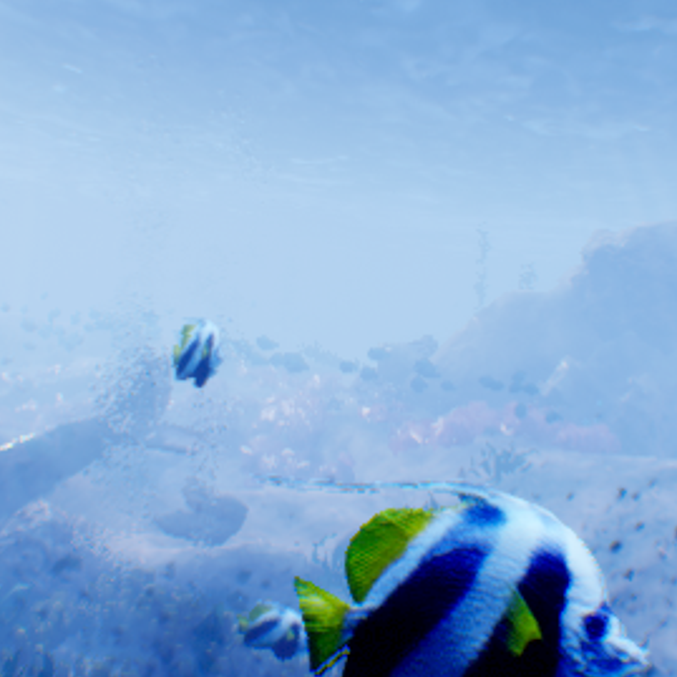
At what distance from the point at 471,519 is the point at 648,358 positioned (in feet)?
85.7

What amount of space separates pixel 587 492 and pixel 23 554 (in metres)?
11.3

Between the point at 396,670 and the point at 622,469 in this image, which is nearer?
the point at 396,670

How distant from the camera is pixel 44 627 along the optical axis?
1094 cm

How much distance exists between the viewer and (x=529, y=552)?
147cm

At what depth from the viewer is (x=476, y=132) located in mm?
32025

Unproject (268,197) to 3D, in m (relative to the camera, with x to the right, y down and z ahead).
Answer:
(-5.31, -10.95, 60.51)

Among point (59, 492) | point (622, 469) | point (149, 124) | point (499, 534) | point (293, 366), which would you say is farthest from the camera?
point (149, 124)

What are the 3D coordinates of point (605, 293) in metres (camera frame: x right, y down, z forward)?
(8.89, -1.61, 26.58)

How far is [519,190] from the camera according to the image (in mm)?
45106

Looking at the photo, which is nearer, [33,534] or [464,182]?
[33,534]

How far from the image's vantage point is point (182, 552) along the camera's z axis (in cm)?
1422

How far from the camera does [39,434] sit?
16279 millimetres

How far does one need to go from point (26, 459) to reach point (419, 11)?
13.7m

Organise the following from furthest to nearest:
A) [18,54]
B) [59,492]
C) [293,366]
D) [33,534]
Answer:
[18,54]
[293,366]
[59,492]
[33,534]

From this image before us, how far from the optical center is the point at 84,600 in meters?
12.6

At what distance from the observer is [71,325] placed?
44.6 meters

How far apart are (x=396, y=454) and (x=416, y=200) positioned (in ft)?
108

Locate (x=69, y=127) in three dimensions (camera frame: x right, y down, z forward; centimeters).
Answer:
(-1367, -1089, 4026)

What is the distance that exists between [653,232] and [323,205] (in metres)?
39.5

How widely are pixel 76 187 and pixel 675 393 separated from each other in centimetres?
5495

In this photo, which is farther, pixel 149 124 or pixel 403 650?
pixel 149 124

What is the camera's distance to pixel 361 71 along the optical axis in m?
25.3
